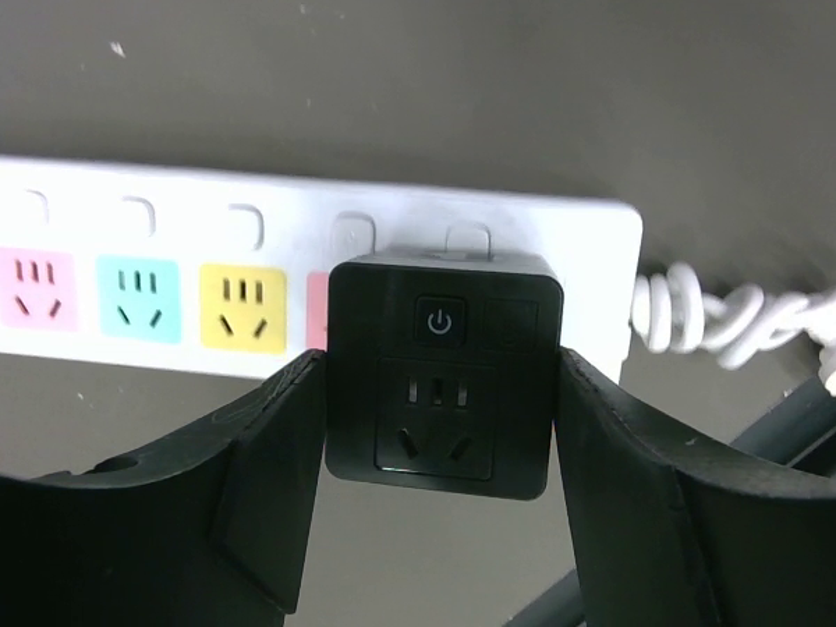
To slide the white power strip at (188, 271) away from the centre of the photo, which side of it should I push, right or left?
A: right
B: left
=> A
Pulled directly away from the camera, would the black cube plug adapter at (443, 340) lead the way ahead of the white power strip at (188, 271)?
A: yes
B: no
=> B
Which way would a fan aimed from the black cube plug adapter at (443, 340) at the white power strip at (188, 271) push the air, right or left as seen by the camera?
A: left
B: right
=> A
